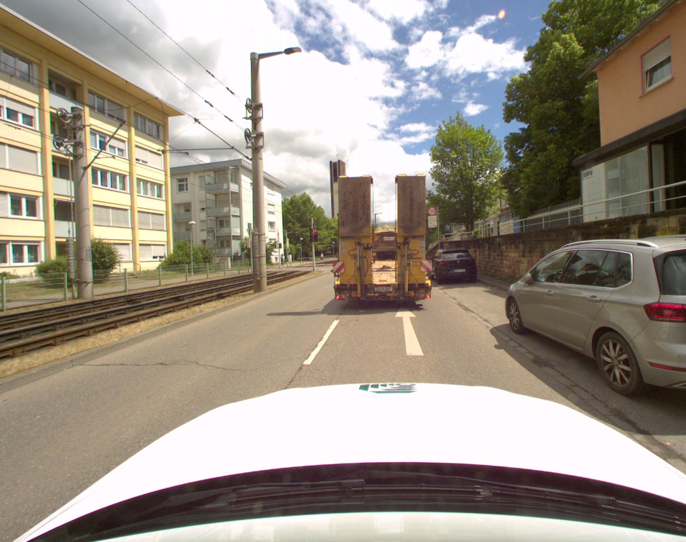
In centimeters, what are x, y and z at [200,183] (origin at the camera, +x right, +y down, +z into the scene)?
(-1924, -1200, 4983)

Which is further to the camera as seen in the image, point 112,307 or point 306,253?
point 306,253

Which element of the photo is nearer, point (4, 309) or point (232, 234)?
point (4, 309)

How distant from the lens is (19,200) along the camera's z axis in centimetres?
2211

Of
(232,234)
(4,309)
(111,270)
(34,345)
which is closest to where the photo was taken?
(34,345)

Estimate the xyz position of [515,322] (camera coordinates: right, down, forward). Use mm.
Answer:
(3128, 913, 6017)

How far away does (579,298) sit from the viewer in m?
3.92

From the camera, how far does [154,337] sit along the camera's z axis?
6.92 metres

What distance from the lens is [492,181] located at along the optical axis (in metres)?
22.9

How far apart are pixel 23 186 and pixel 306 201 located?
4747 cm

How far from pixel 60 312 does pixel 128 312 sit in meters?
3.10

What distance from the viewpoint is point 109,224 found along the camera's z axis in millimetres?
27248

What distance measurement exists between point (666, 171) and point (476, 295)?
21.8 feet

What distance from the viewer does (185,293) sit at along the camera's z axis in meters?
17.1

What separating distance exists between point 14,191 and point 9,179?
0.65 m

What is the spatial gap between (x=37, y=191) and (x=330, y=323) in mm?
23312

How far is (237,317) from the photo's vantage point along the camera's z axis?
28.6ft

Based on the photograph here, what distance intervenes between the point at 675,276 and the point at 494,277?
12408 mm

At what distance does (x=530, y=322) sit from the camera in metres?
5.34

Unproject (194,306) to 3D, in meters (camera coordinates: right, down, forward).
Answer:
(-4.87, 1.15, 12.42)

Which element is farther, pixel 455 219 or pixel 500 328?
pixel 455 219

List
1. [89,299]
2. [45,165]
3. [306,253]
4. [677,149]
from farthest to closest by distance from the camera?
1. [306,253]
2. [45,165]
3. [89,299]
4. [677,149]

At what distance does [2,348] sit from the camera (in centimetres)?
685
